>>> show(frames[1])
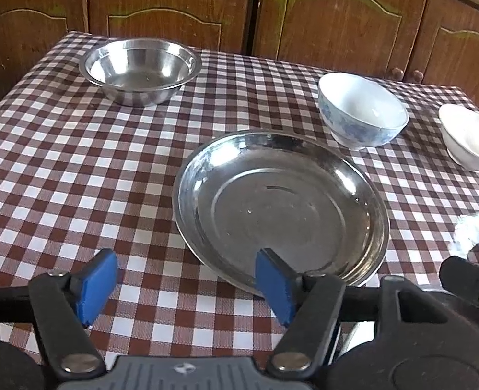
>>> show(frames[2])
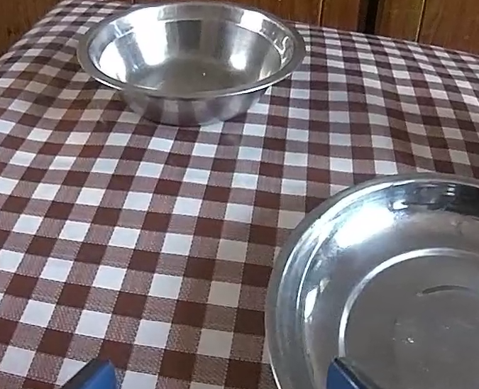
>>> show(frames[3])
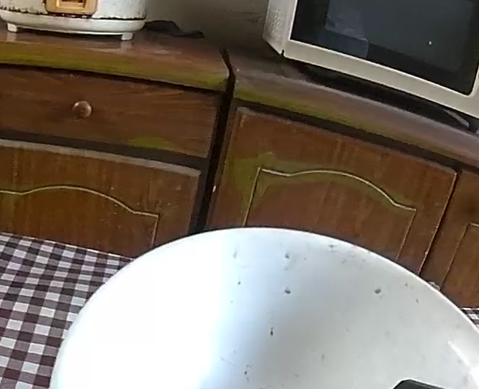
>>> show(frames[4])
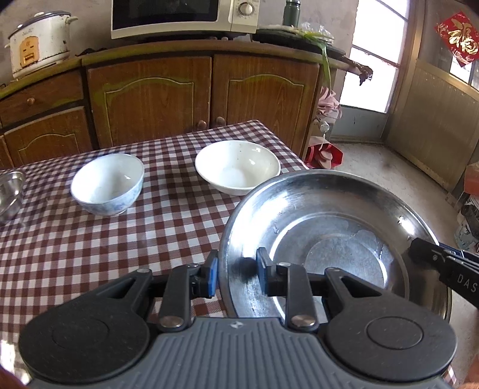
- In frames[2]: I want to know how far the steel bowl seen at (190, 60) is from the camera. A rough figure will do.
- 17 in
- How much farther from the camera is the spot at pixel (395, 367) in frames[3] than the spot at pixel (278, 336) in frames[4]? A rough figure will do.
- 5 in
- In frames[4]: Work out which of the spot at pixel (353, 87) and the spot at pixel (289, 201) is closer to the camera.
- the spot at pixel (289, 201)
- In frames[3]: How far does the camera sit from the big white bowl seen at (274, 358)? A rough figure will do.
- 7 in
